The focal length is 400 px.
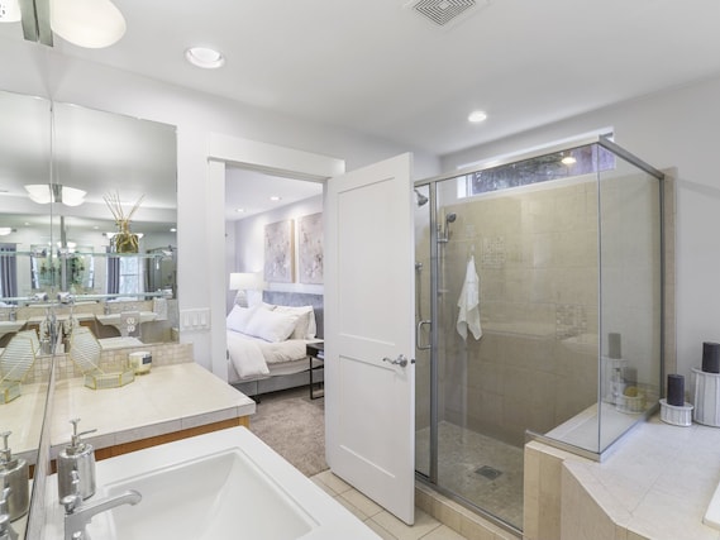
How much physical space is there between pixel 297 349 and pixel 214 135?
2756 millimetres

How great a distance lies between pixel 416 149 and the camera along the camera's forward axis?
11.0 feet

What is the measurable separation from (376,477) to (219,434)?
4.64 feet

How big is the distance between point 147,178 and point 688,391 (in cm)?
322

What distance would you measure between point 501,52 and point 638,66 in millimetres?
753

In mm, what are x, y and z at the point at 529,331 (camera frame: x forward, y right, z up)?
(2876, 1218, -446)

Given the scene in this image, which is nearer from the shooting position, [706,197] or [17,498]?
[17,498]

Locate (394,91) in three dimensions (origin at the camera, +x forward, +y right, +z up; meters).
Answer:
(2.33, 0.20, 1.04)

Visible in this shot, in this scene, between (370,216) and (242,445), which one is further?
(370,216)

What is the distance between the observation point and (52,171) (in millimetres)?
1346

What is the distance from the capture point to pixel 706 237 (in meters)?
2.22

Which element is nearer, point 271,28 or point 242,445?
point 242,445

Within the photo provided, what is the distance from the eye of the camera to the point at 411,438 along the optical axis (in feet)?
7.17

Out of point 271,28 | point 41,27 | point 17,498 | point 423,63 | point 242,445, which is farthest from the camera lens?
point 423,63

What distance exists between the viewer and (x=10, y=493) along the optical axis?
53 centimetres

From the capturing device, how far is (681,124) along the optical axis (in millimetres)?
2291

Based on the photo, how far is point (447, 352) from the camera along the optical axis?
3.00 meters

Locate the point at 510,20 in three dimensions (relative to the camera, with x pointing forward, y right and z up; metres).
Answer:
(1.67, 0.63, 1.04)

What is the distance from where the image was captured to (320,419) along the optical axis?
3.76 m

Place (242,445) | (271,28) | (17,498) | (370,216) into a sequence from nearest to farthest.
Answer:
(17,498) → (242,445) → (271,28) → (370,216)

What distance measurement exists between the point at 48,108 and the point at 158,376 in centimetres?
130

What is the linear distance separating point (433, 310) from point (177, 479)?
76.5 inches

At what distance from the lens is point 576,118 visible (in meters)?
2.69
